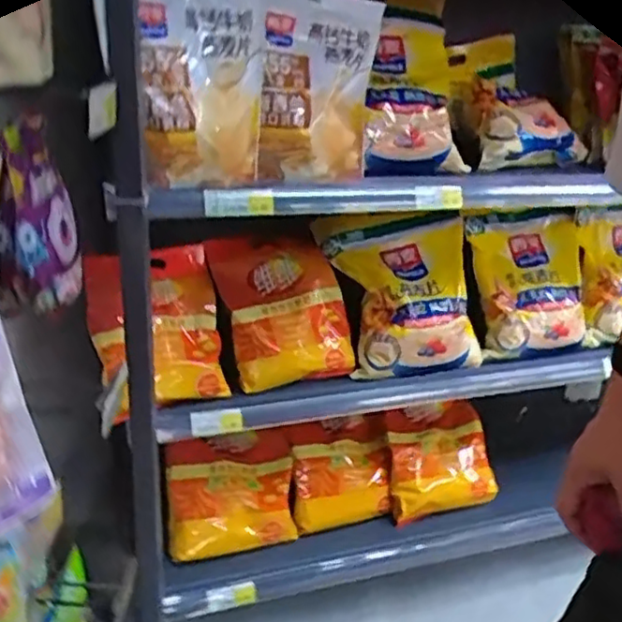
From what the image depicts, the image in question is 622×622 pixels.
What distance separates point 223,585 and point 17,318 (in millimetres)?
695

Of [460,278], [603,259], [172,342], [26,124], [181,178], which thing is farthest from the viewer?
[603,259]

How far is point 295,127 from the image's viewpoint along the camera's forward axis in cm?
102.7

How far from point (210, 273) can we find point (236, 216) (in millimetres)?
228

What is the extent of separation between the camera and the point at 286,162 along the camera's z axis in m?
1.024

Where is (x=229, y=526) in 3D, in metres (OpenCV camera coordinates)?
(-0.151, 0.402, 1.237)

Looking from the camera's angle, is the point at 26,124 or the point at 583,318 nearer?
the point at 26,124

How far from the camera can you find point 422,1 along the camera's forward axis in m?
1.294

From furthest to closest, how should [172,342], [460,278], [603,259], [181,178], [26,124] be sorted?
[603,259]
[460,278]
[172,342]
[181,178]
[26,124]

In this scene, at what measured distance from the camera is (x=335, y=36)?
1.044m

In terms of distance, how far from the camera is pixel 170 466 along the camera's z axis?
120.4cm

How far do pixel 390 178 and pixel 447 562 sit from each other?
0.811 m

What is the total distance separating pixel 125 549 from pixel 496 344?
37.54 inches

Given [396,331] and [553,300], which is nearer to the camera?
[396,331]

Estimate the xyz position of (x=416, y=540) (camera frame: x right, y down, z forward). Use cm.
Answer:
(21.4, 46.6, 136.2)

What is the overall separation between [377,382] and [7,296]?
71.0cm

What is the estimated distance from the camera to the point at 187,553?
1.211 meters

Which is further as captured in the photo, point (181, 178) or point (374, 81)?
point (374, 81)

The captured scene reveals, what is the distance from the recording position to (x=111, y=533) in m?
1.511

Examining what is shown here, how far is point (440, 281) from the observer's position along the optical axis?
1243 millimetres

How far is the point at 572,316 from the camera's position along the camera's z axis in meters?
1.322

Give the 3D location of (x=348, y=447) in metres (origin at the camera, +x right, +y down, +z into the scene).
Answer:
(0.074, 0.273, 1.339)

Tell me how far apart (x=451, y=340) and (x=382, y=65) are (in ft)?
1.649
